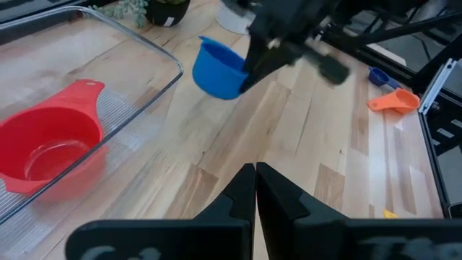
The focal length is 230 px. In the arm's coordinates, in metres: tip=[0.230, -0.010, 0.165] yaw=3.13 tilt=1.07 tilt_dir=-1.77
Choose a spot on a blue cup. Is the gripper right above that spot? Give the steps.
Blue cup: pixel (219, 68)
Where the gripper would land: (186, 255)
Gap right in the image ≈ -0.004 m
Gap up in the image ≈ 0.176 m
Image right, in the arm's axes = (cos(yaw), sin(yaw)) = (cos(3.13), sin(3.13)) = (-1.000, 0.012)
Image up, in the arm's axes = (-sin(yaw), cos(yaw)) = (-0.012, -1.000)
Move = gap right * image right + gap up * image up = -0.004 * (-1.000, 0.012) + 0.176 * (-0.012, -1.000) = (0.002, -0.176) m
New position = tip + move = (0.230, -0.010) + (0.002, -0.176) = (0.232, -0.186) m
Length of the move = sqrt(0.002^2 + (-0.176)^2) = 0.176 m
Lined up (within 0.02 m)? 0.176 >= 0.02, so no
